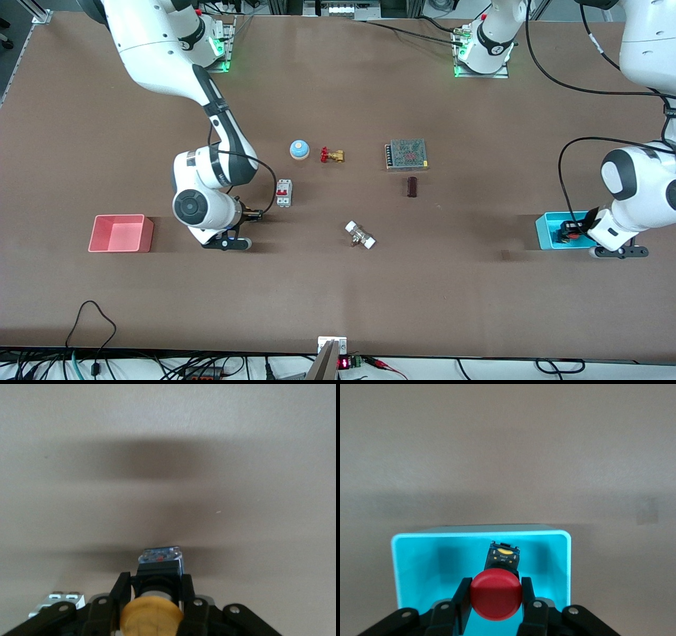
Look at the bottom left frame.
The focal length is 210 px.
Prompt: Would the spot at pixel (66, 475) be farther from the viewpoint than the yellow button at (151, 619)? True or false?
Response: True.

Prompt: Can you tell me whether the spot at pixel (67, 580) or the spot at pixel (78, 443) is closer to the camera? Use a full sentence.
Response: In the comparison between the spot at pixel (67, 580) and the spot at pixel (78, 443), the closer to the camera is the spot at pixel (78, 443).

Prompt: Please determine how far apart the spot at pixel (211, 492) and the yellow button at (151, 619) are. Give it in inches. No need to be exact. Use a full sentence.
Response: The spot at pixel (211, 492) and the yellow button at (151, 619) are 4 in apart.

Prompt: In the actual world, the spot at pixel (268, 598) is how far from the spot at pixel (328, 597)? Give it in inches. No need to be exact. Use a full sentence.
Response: The spot at pixel (268, 598) and the spot at pixel (328, 597) are 2 in apart.

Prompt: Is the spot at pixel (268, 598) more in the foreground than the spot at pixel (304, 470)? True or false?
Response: False.

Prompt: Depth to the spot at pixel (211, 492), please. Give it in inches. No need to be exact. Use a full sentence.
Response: The spot at pixel (211, 492) has a depth from the camera of 7 in.

